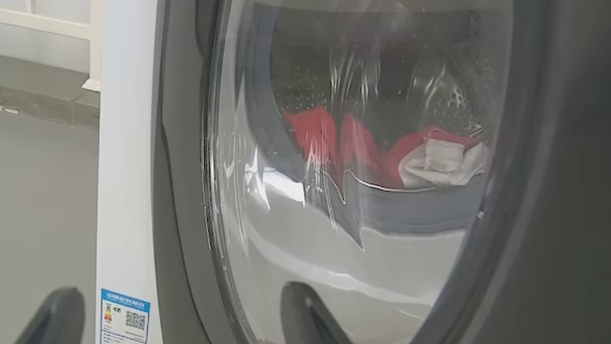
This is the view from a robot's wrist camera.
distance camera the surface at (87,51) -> 1384 mm.
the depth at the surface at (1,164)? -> 1077 mm.
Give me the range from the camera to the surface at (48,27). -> 1266 mm.
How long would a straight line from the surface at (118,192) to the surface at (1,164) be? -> 720 mm.
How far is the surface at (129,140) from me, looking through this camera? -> 515 mm.
